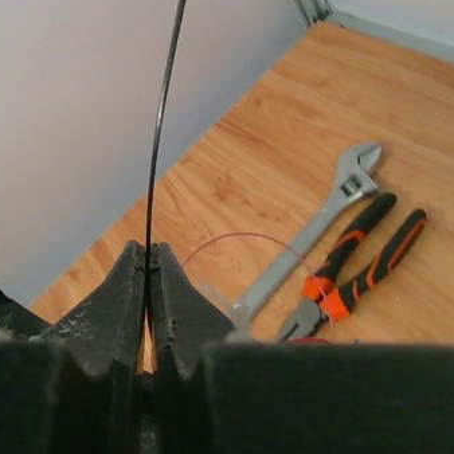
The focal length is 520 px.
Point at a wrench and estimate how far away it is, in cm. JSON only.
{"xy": [353, 184], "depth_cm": 55.0}
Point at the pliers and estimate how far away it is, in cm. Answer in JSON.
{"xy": [324, 302], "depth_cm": 48.8}
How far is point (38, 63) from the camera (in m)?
0.636
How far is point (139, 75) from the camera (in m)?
0.704
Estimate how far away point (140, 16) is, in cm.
66.6
